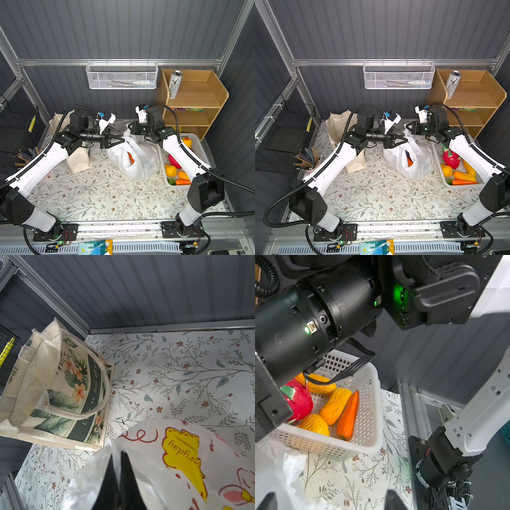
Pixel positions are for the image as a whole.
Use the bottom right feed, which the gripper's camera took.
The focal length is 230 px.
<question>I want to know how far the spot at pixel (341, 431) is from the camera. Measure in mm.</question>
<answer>about 503 mm</answer>
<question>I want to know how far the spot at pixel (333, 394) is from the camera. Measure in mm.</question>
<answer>about 560 mm</answer>
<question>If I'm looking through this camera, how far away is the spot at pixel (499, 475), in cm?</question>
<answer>about 70.9 cm</answer>
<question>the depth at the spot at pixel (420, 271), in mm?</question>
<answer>about 156 mm</answer>
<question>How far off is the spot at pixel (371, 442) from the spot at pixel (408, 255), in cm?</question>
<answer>about 35.8 cm</answer>
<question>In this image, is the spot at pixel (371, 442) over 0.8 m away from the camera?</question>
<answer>no</answer>
